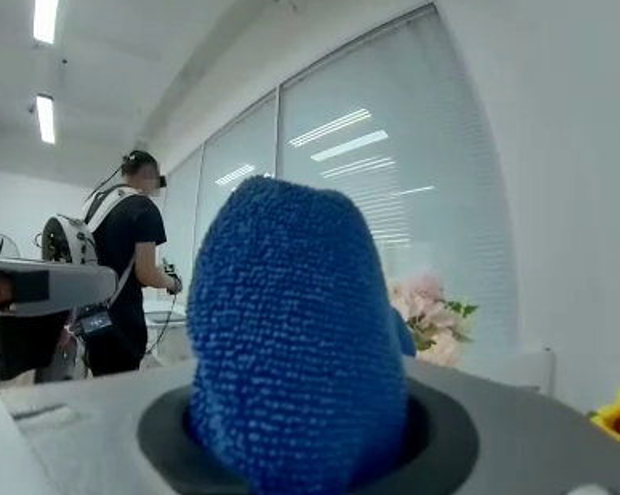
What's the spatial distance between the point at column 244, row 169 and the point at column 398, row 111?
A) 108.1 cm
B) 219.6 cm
A)
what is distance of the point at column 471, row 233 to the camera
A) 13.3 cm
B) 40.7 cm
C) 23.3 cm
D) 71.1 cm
D)
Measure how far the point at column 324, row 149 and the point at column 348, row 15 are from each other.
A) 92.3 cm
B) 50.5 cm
A)
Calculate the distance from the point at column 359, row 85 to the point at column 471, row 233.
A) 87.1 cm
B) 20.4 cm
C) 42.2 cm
A)
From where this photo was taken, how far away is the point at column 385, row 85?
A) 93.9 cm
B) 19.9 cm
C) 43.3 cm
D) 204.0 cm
A)
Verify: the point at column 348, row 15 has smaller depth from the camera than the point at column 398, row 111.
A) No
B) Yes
A)
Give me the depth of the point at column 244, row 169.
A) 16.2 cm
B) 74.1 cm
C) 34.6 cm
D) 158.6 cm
D)
